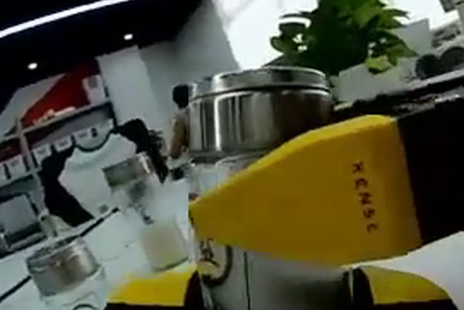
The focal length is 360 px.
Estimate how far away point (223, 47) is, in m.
4.567
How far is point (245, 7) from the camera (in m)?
3.954
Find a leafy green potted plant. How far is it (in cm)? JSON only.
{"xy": [348, 33], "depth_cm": 89.5}
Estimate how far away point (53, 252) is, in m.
0.159
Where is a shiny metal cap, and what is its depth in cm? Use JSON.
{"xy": [62, 264], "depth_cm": 15.6}
